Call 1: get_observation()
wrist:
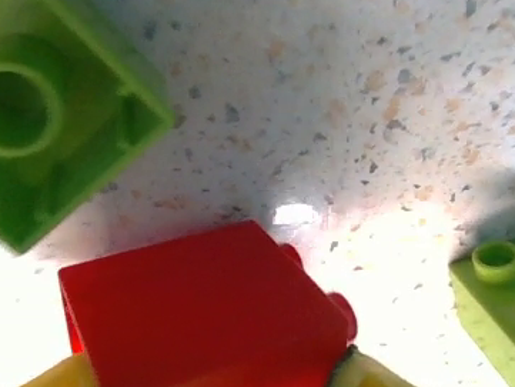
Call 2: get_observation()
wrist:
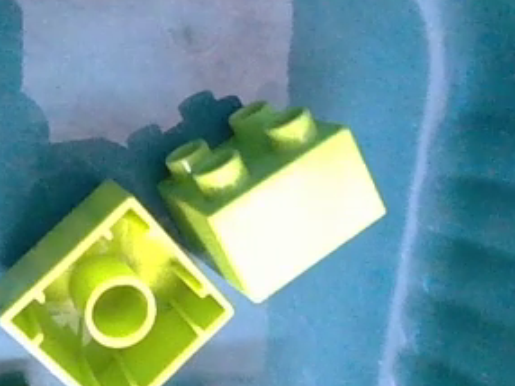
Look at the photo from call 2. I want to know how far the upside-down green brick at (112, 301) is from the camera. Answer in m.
about 0.136 metres
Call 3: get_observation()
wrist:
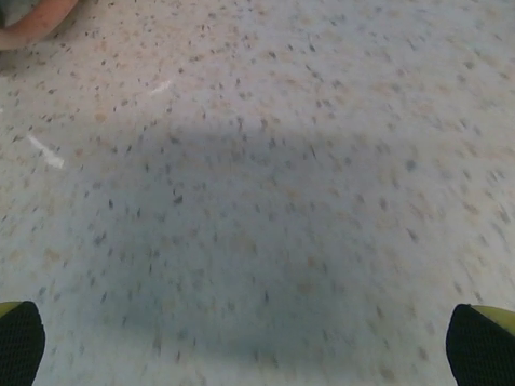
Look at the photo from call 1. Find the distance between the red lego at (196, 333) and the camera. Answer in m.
about 0.084 metres
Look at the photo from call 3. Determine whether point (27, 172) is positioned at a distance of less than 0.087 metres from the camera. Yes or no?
no
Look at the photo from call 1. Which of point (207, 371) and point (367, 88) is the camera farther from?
point (367, 88)
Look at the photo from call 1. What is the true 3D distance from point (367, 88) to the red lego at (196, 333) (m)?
about 0.054 metres
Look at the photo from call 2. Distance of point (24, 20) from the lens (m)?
about 0.131 metres
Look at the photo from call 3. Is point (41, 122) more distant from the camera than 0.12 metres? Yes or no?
yes
